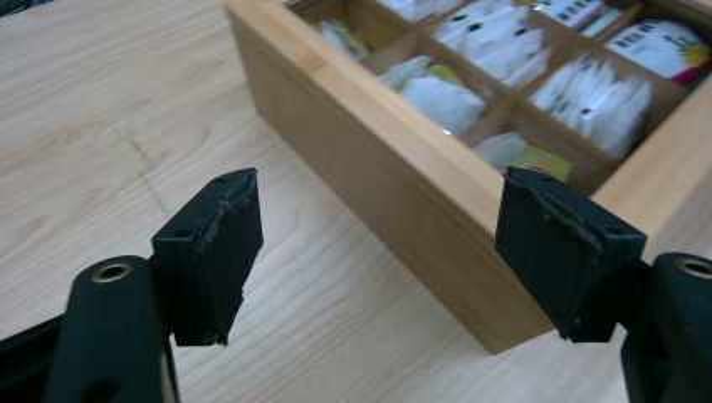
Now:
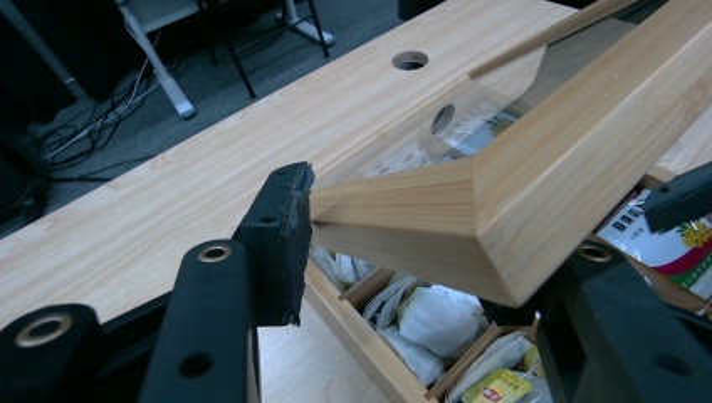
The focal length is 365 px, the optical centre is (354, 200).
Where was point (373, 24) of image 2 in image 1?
out of view
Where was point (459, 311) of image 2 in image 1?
[453, 104]
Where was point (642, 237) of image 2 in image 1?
[645, 53]
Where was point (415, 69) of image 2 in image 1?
out of view
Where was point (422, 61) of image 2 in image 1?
out of view
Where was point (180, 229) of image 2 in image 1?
[126, 60]
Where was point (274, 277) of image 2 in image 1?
on the gripper
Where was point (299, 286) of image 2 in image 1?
on the gripper
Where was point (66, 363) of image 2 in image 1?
on the gripper
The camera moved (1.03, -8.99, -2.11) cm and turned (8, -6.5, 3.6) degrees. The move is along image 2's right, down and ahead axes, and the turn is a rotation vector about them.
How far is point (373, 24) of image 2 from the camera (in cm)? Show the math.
Same point in image 1: out of view, so can't triangulate
Depth by eye: about 190.2 cm
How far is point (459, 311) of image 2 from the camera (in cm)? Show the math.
Same point in image 1: (453, 104)
Lens distortion: small
With the camera's turn undone = (453, 104) rotated by (-8, 6.5, -3.6) degrees = (491, 147)
Parallax in y = 147 - 311 = -164 px
Pixels from centre = 147 - 200 = -53 px
Depth = (focal length * move down - pixels from centre * move ahead) / parallax = (365 * (-8.99) - (-53) * (-2.11)) / (-164) = (-3281.35 - 111.83) / (-164) = -3393.18 / (-164) = 20.7 cm
